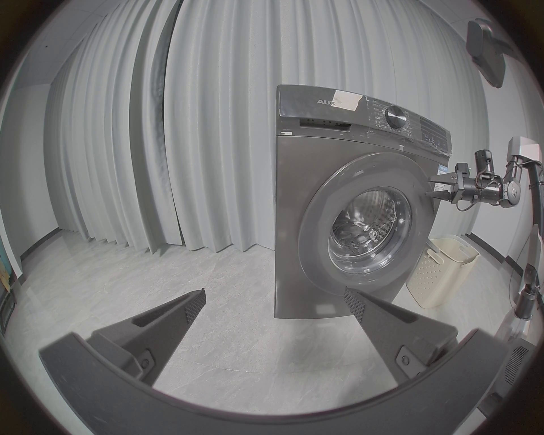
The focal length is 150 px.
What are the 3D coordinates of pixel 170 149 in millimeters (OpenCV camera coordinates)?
(-612, -415, 743)

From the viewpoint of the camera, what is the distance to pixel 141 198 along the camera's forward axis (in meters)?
0.77

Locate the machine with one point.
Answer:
[352, 198]

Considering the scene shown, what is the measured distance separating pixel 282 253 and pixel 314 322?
43.2 cm

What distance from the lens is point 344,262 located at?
0.48 m

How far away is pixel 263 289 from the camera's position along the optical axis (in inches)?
29.95

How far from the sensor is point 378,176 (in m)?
0.33

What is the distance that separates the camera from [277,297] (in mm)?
511

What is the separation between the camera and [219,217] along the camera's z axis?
99.0 centimetres

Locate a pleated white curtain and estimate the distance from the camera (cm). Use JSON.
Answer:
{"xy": [187, 142], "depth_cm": 78.0}

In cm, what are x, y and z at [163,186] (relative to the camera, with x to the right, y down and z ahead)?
(-73.0, -21.0, 84.9)

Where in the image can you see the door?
(369,229)

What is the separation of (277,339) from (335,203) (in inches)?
22.94

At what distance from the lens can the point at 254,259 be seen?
39.17 inches

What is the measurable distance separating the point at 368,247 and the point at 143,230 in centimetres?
135.4

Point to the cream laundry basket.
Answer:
[443,271]

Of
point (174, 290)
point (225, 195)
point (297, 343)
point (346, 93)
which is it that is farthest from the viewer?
point (225, 195)

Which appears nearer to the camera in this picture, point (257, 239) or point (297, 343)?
point (297, 343)

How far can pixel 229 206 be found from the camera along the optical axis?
37.54 inches

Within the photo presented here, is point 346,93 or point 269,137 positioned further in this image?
point 269,137

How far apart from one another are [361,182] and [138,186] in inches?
45.50
